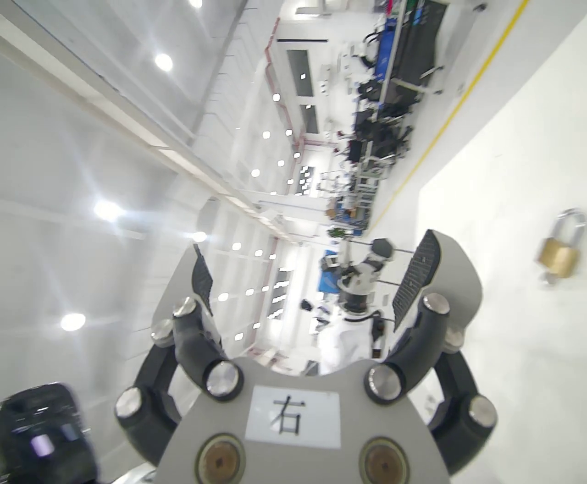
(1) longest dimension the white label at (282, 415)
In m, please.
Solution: Roughly 0.027 metres
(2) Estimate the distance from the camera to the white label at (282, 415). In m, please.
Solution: Roughly 0.064 metres
